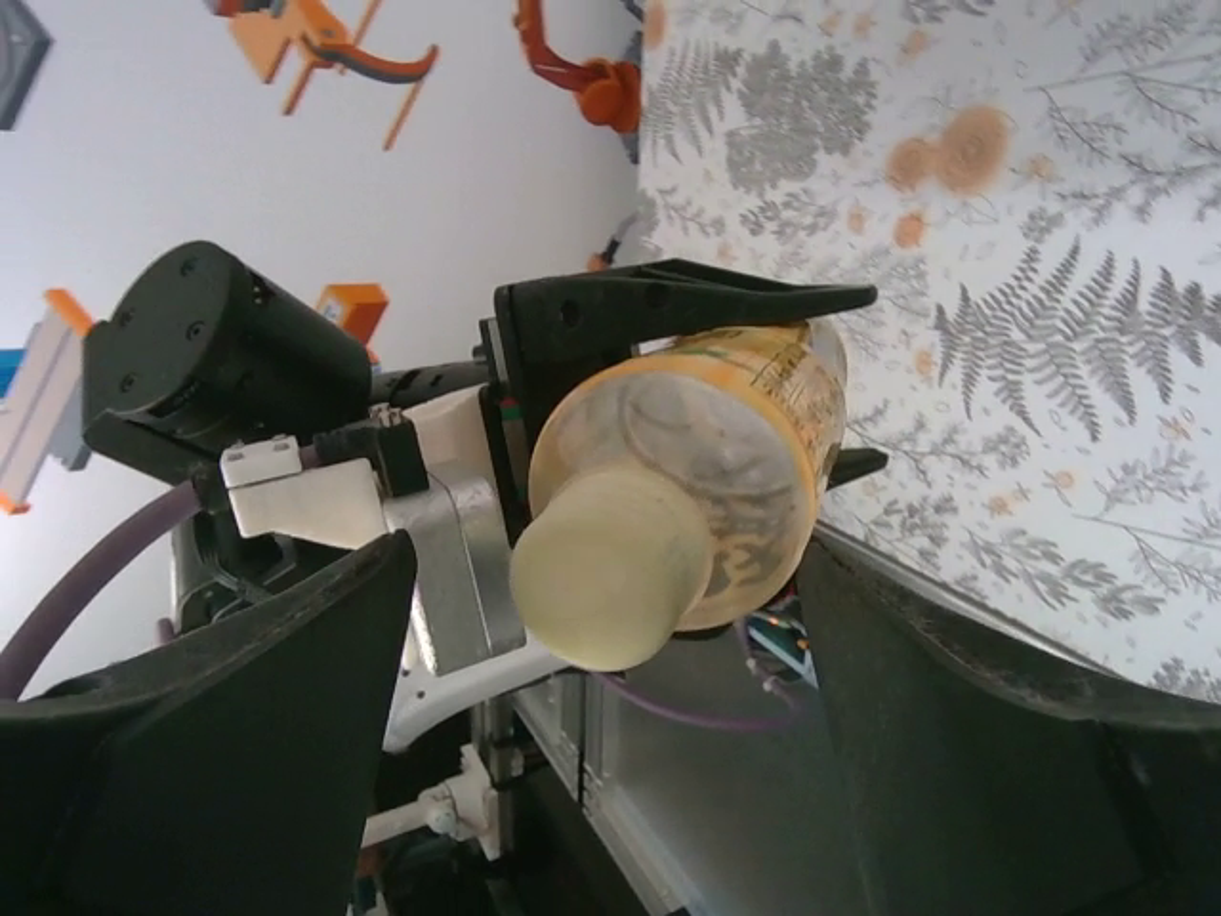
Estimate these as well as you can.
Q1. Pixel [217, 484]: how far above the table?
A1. about 15.3 inches

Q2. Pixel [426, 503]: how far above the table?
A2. about 13.8 inches

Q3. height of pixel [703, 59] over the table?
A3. about 0.0 inches

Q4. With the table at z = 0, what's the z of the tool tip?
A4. about 12.7 inches

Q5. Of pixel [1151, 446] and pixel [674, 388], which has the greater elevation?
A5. pixel [674, 388]

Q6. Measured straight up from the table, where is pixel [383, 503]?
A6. about 14.0 inches

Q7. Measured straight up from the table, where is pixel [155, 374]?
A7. about 15.8 inches

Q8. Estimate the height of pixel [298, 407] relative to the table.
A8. about 14.3 inches

